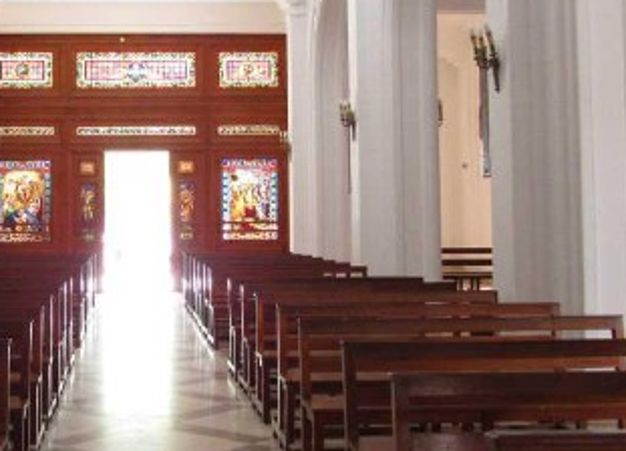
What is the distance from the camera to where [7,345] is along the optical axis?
392 cm

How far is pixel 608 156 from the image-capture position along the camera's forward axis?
20.9 feet

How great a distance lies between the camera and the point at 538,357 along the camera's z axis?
400 centimetres

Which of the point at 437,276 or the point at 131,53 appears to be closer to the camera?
the point at 437,276

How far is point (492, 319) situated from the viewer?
503cm

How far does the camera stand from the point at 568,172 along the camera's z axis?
6.48 metres

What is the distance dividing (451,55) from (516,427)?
13703 millimetres

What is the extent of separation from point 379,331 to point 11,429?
1.56 metres

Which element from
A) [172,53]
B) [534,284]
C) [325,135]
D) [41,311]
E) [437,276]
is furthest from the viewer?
[172,53]

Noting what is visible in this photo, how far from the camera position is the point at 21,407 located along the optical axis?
458cm

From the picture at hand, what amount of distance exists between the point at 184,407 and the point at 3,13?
470 inches

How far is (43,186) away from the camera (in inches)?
696

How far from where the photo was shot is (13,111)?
1757 centimetres

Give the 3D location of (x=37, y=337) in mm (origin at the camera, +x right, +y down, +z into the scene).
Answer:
(-1393, 569, 5663)

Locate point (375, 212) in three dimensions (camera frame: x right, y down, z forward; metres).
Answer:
(0.58, -0.13, 10.98)

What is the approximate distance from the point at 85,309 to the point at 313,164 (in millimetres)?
4336

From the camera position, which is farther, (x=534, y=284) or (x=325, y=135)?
(x=325, y=135)

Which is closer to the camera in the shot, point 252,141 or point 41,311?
point 41,311

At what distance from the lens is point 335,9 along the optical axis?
50.1ft

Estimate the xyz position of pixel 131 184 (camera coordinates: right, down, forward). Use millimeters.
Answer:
(-4283, -970, 26599)

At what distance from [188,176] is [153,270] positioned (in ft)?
19.9

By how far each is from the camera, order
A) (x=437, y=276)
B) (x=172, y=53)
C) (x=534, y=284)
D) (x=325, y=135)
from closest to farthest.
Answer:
1. (x=534, y=284)
2. (x=437, y=276)
3. (x=325, y=135)
4. (x=172, y=53)

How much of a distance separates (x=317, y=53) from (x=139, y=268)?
10.1 m
